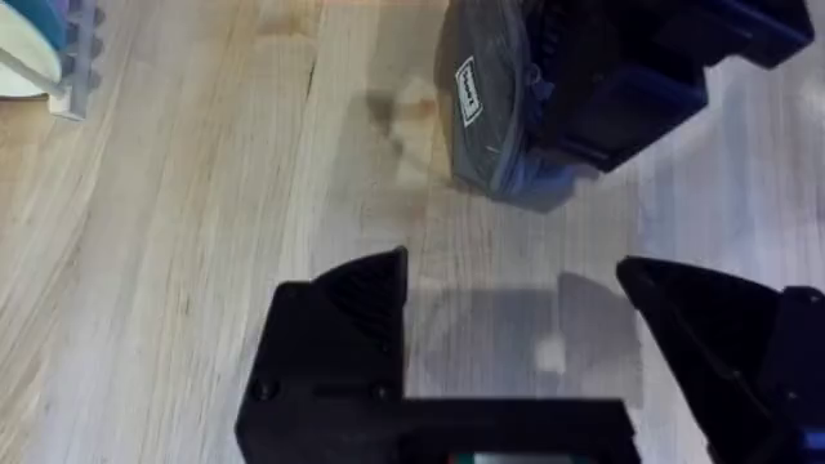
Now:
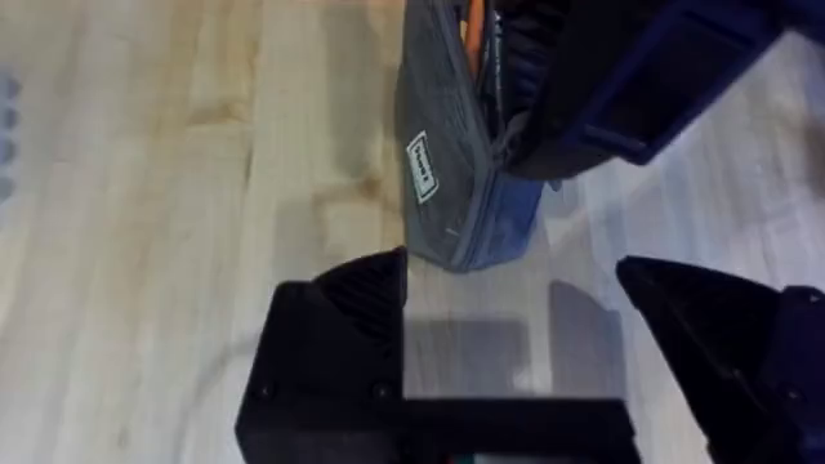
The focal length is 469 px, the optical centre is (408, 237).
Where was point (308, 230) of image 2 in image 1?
[362, 143]
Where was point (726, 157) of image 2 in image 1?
[793, 111]
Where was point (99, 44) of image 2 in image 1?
out of view
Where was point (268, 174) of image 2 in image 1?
[329, 88]
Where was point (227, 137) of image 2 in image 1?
[293, 49]
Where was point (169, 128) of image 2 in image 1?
[240, 36]
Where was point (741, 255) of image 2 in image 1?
[793, 210]
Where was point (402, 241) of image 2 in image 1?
[450, 163]
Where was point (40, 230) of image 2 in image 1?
[120, 121]
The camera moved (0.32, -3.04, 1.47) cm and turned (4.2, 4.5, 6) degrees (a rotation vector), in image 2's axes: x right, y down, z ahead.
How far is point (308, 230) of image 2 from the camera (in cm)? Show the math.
In image 1: (362, 143)
Lens distortion: small
Corrected for the turn = (362, 143) rotated by (-4.2, -4.5, -6) degrees = (317, 185)
Shift in y = 185 - 230 = -45 px
Pixels from centre = 185 - 237 = -52 px
Depth = (focal length * move down - pixels from centre * move ahead) / shift = (469 * (-3.04) - (-52) * 1.47) / (-45) = (-1425.76 - (-76.44)) / (-45) = -1349.32 / (-45) = 30.0 cm
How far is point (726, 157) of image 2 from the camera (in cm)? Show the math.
In image 1: (793, 111)
Lens distortion: small
Corrected for the turn = (793, 111) rotated by (-4.2, -4.5, -6) degrees = (717, 119)
Shift in y = 119 - 157 = -38 px
Pixels from centre = 119 - 237 = -118 px
Depth = (focal length * move down - pixels from centre * move ahead) / shift = (469 * (-3.04) - (-118) * 1.47) / (-38) = (-1425.76 - (-173.46)) / (-38) = -1252.3 / (-38) = 33.0 cm
